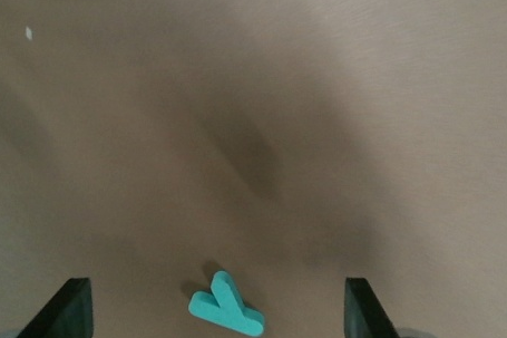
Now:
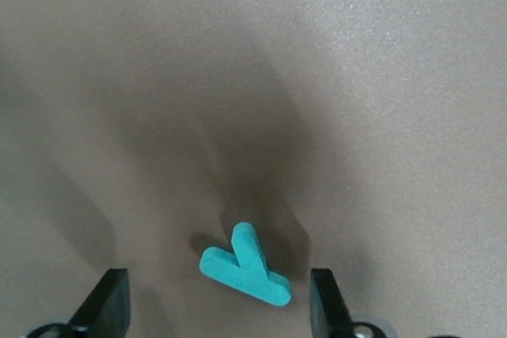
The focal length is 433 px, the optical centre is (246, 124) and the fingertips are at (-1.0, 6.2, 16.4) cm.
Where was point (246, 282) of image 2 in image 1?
[225, 318]
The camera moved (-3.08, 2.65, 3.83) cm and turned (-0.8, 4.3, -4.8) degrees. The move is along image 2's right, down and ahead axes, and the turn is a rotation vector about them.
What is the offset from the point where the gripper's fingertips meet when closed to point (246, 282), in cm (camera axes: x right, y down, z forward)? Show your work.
Match in image 1: (225, 318)
Lens distortion: small
Corrected for the turn = (225, 318) rotated by (0.8, -4.3, 4.8) degrees = (177, 308)
Disparity in x = 177 - 246 = -69 px
Pixels from centre = 177 - 246 = -69 px
Depth = (focal length * move right - pixels from centre * move ahead) / disparity = (433 * (-3.08) - (-69) * 3.83) / (-69) = (-1333.64 - (-264.27)) / (-69) = -1069.37 / (-69) = 15.5 cm
Right of the camera = (x - centre x) * depth / focal length = (246 - 246) * 15.5 / 433 = 0.0 cm
Down from the camera = (y - centre y) * depth / focal length = (282 - 124) * 15.5 / 433 = 5.7 cm
Offset = (right, down, depth) - fingertips = (0.0, 5.7, 15.5) - (-1.0, 6.2, 16.4) = (1.0, -0.5, -0.9) cm
Between the fingers? yes
